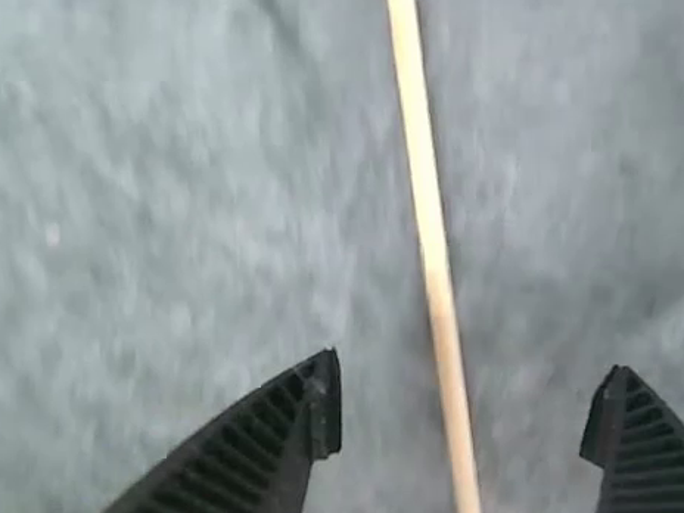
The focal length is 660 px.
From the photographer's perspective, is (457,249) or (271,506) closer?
(271,506)

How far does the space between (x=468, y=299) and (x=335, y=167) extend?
0.149ft

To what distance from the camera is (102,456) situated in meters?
0.158

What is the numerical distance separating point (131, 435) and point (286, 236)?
0.058 m

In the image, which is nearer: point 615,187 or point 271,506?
point 271,506

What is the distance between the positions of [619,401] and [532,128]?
0.071 metres

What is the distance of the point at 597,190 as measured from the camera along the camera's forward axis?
16.0 centimetres

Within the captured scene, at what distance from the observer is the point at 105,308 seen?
0.501ft

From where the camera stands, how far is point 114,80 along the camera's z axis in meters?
0.146

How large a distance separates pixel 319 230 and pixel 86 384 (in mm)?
63

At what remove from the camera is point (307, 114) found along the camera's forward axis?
15.0 cm

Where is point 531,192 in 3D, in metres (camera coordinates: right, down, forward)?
(0.046, -0.016, 0.159)

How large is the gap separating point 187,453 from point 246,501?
0.012 meters

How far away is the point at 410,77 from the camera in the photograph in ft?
0.496

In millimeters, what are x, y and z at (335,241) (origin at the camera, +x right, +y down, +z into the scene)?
(-2, -4, 155)

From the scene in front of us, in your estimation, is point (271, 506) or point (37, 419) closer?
point (271, 506)

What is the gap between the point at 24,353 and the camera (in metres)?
0.153

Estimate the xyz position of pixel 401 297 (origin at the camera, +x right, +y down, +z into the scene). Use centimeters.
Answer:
(1.4, 1.0, 15.9)

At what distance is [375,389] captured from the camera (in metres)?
0.161

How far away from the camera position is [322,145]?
152 mm

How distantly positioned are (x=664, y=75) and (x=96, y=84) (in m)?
0.130
